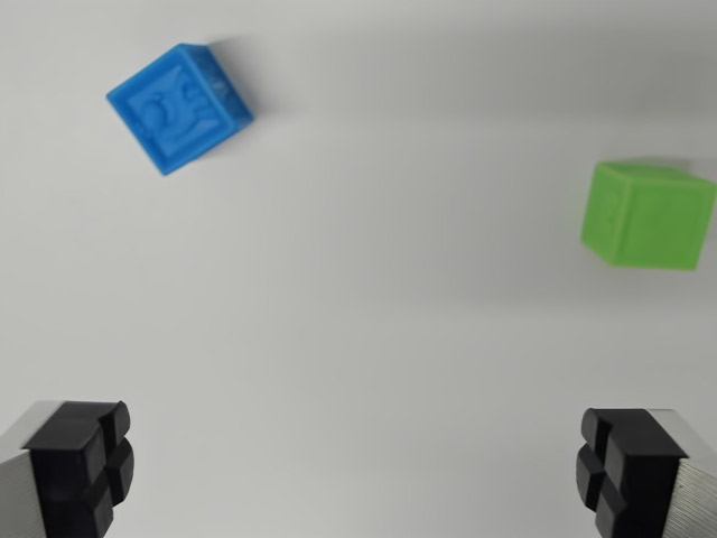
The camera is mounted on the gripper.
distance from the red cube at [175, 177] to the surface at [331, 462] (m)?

red cube not found

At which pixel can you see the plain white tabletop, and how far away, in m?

[359, 290], 0.415 meters

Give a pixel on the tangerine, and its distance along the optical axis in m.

no tangerine visible

